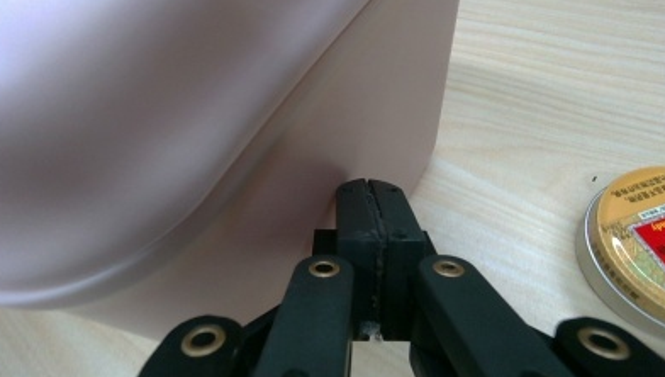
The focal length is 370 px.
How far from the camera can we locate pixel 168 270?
70 mm

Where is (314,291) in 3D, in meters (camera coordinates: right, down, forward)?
(-0.003, 0.018, 0.065)

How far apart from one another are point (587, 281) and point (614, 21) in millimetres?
193

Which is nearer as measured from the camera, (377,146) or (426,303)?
(426,303)

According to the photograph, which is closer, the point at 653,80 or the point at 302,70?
the point at 302,70

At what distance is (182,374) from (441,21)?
12.8cm

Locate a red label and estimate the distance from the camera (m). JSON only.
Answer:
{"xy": [645, 241], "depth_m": 0.141}

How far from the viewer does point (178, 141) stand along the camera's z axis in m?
0.062

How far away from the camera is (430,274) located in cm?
6.9

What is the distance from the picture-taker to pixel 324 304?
0.203 feet

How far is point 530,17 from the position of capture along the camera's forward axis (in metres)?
0.259

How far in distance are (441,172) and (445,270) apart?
0.135 meters

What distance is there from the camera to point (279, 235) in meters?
0.091

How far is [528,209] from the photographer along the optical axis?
0.180 metres

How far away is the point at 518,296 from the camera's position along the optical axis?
158 mm

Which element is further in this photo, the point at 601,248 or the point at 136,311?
the point at 601,248

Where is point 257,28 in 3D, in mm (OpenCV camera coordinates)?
(-13, -27, 62)

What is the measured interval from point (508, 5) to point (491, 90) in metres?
0.092
